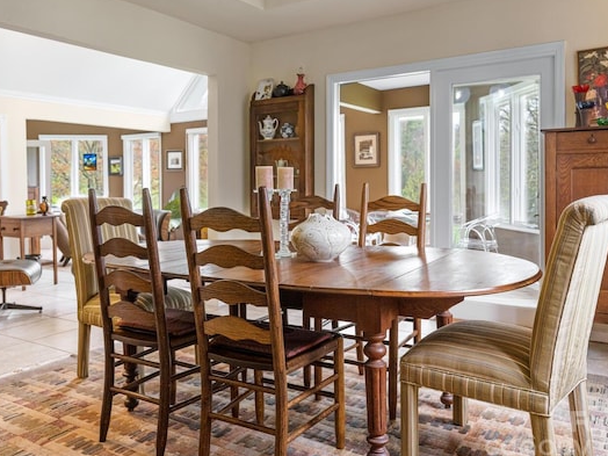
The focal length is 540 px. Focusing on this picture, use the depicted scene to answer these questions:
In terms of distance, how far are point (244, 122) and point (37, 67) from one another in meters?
3.65

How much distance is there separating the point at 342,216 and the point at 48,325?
272cm

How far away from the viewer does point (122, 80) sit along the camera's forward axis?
8.07 metres

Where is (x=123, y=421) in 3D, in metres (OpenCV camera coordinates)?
(-0.84, 0.91, 2.53)

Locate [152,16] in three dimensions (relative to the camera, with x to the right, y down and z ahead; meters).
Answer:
(-1.22, -1.71, 4.39)

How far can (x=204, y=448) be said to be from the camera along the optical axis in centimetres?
202

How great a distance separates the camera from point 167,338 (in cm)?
217

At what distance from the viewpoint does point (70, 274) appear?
723 centimetres

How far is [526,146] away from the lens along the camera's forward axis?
4.04m

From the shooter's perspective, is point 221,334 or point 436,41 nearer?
point 221,334

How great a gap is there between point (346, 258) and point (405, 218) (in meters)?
4.02

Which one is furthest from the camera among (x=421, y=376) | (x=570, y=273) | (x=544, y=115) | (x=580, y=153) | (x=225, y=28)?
(x=225, y=28)

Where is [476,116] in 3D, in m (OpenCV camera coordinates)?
(1.37, -0.89, 4.24)

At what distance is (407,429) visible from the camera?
1.99 m

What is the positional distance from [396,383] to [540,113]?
245cm

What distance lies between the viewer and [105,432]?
2.32 metres

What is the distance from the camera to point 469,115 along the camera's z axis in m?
4.27

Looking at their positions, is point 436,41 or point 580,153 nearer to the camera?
point 580,153

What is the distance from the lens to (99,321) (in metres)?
2.90

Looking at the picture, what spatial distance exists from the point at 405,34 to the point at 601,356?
286 cm

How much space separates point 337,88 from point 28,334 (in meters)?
3.27

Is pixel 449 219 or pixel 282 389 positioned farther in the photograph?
pixel 449 219

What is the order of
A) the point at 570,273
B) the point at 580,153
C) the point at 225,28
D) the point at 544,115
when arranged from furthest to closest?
1. the point at 225,28
2. the point at 544,115
3. the point at 580,153
4. the point at 570,273
